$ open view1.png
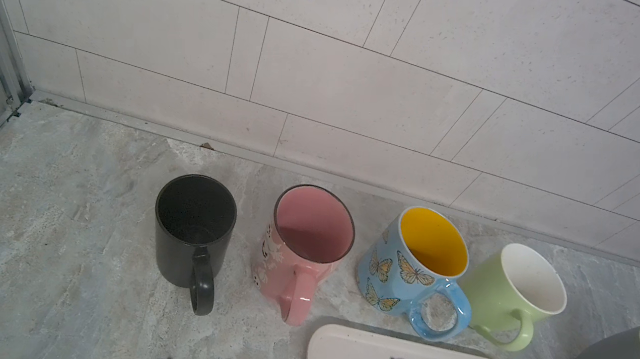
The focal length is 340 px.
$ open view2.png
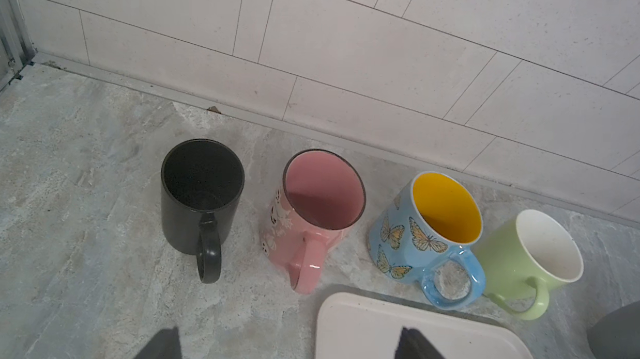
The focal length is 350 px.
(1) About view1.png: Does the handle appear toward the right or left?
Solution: left
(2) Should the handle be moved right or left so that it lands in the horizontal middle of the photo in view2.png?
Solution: right
